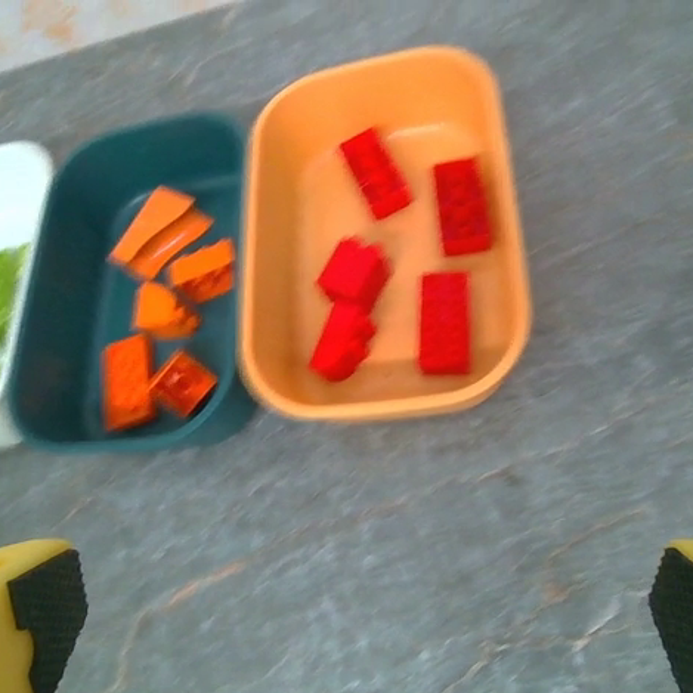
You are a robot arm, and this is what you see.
Q1. how far to the orange lego at [183, 383] from the fingertips
Roughly is fine.
A1. Approx. 32 cm

Q2. Is the orange tub at [429, 96] still farther away than 18 cm along the line the tool tip is pointing?
A2. Yes

Q3. I need to point straight at the orange tub at [429, 96]. How much left/right, how much up/down? Roughly is fine.
A3. Right by 4 cm, up by 6 cm

